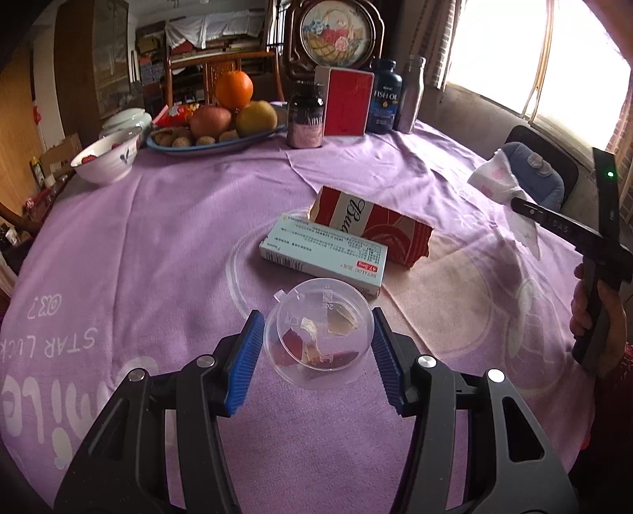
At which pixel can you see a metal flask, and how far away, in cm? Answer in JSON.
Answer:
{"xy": [414, 94], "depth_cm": 46.9}

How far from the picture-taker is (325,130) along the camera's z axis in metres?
0.434

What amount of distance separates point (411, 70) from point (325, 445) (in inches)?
26.59

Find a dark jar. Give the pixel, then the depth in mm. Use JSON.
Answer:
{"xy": [305, 117], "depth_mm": 346}

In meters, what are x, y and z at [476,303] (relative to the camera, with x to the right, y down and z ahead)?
(0.153, 0.049, 0.194)

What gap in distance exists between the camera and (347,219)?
8.73 inches

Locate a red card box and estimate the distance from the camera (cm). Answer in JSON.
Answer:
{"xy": [348, 102], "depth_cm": 40.3}

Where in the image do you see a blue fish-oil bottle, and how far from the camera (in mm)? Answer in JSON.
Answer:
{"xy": [385, 99], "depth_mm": 430}

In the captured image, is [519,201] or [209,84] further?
[209,84]

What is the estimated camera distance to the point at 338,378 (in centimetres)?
10.8

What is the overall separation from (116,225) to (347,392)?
1.003ft

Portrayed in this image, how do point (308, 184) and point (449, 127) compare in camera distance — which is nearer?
point (308, 184)

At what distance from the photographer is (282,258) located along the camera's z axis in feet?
0.647

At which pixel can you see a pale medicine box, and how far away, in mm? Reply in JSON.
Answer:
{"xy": [325, 257], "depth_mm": 196}

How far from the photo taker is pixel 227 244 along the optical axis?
0.218 meters

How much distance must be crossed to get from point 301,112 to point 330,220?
0.752ft

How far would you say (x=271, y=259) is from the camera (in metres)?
0.204

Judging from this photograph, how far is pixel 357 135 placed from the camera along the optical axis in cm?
46.2

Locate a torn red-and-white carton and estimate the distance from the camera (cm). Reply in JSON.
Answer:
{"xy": [376, 229], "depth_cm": 21.8}

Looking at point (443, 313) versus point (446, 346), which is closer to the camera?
point (446, 346)

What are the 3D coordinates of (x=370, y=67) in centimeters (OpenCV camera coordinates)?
(11.7, -40.8, 41.4)

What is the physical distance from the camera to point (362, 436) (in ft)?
0.384

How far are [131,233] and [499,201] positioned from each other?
445mm
